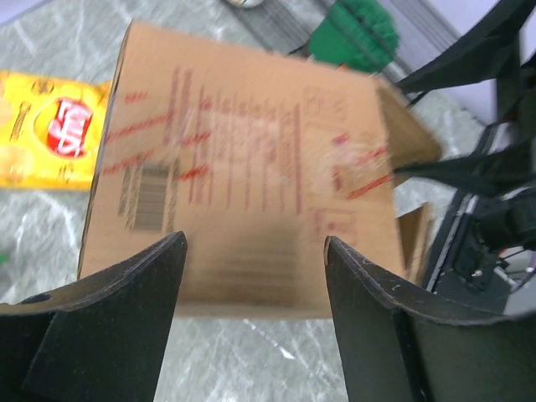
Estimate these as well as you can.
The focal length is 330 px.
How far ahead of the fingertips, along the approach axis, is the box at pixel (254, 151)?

2.7 inches in the pointing direction.

